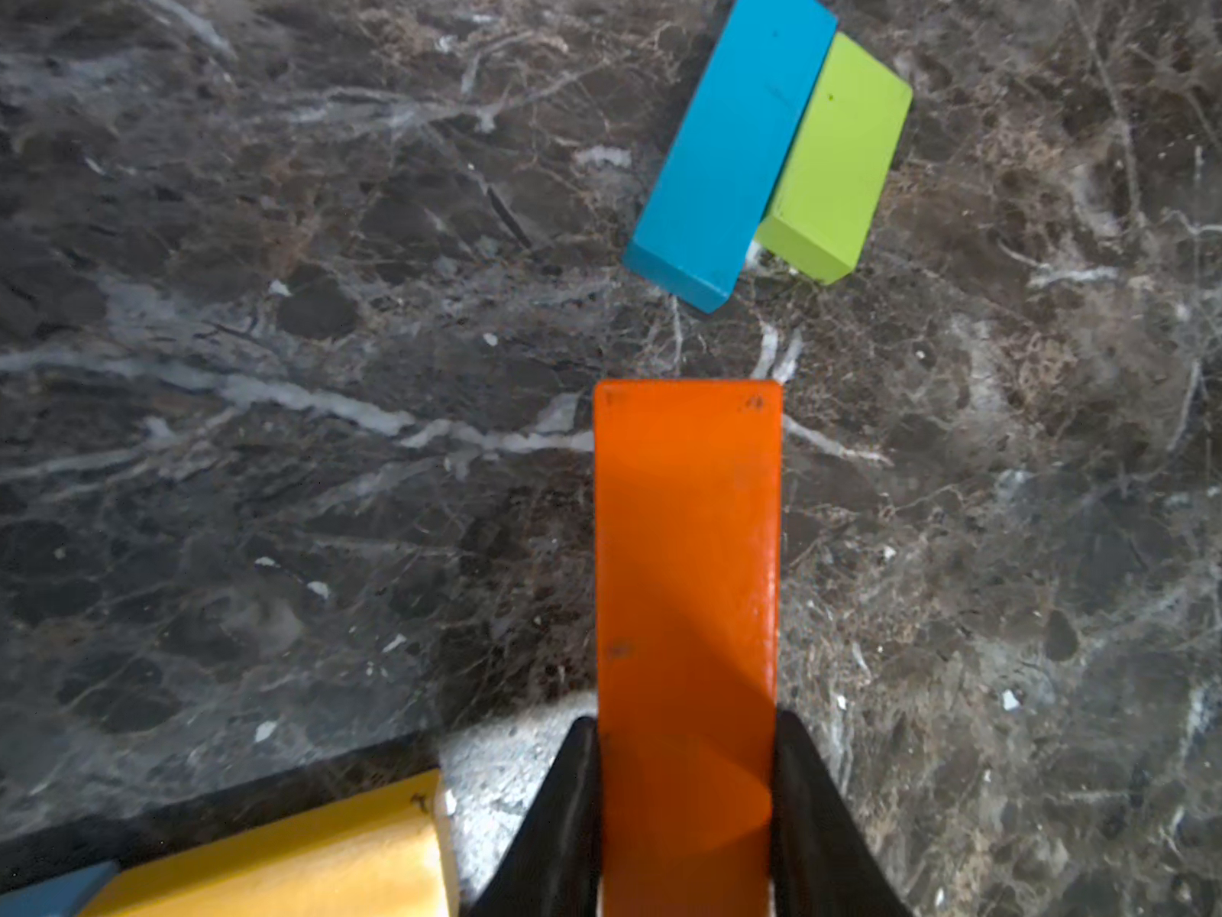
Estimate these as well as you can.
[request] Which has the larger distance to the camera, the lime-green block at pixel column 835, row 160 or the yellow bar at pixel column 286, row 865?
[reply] The farther one is the lime-green block.
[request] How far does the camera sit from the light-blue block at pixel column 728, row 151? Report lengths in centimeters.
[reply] Estimated at 13.8 centimeters.
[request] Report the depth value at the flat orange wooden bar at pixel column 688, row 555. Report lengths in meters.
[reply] The depth is 0.080 meters.
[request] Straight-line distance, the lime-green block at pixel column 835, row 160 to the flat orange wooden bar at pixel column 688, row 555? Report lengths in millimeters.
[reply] Somewhere around 124 millimeters.
